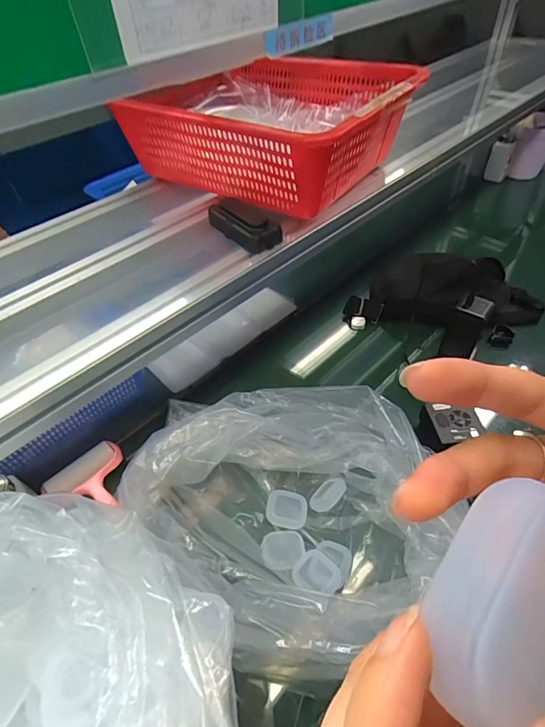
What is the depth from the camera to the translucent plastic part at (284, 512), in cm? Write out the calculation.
Opposite edges: (265, 509), (307, 509)
Real span parallel to the image plane ≈ 5.8 cm
Span in the image = 307 - 265 = 42 px
Focal length ≈ 410 px
Depth = focal length * real span / span in the image = 410 * 5.8 / 42 = 56.6 cm
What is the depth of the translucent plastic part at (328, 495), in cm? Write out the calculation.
Opposite edges: (342, 478), (314, 511)
Real span parallel to the image plane ≈ 6.0 cm
Span in the image = sqrt((342 - 314)^2 + (511 - 478)^2) = 43 px
Depth = focal length * real span / span in the image = 410 * 6.0 / 43 = 57.2 cm
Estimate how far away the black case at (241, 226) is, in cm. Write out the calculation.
Opposite edges: (213, 203), (277, 245)
Real span parallel to the image plane ≈ 9.5 cm
Span in the image = sqrt((277 - 213)^2 + (245 - 203)^2) = 77 px
Depth = focal length * real span / span in the image = 410 * 9.5 / 77 = 50.6 cm
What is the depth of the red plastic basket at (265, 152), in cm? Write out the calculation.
Opposite edges: (108, 106), (400, 124)
Real span parallel to the image plane ≈ 42.1 cm
Span in the image = sqrt((400 - 108)^2 + (124 - 106)^2) = 293 px
Depth = focal length * real span / span in the image = 410 * 42.1 / 293 = 58.9 cm
